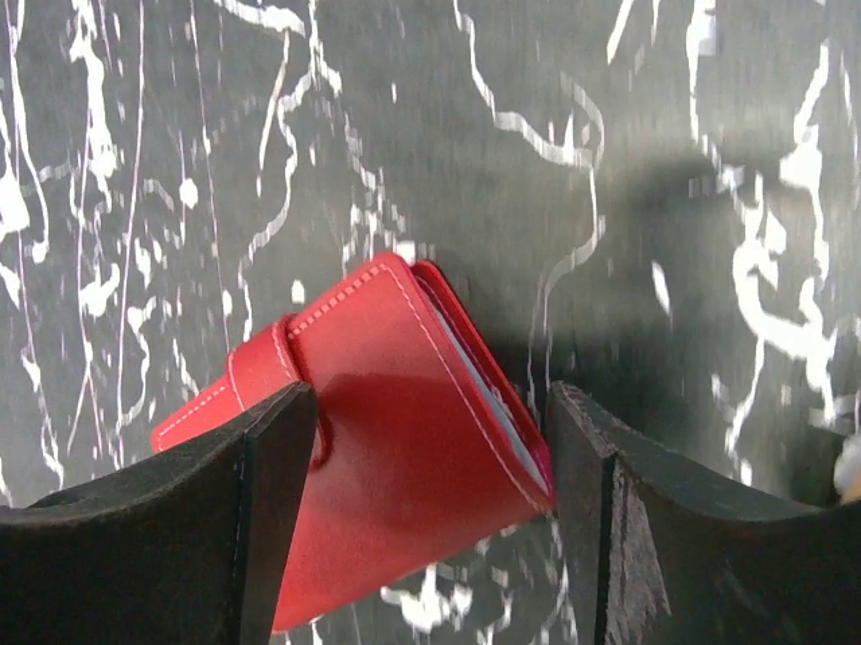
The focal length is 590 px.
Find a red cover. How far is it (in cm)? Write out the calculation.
Position in the image: (423, 480)
Edges: (274, 324), (429, 563)
Apparent span = √((429 - 274)² + (563 - 324)²) = 285 px
Actual span ≈ 7.5 cm
Distance = focal length × actual span / apparent span = 590 × 7.5 / 285 = 15.5 cm
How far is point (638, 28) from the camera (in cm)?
13.3
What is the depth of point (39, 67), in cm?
19.3
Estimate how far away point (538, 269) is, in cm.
15.0
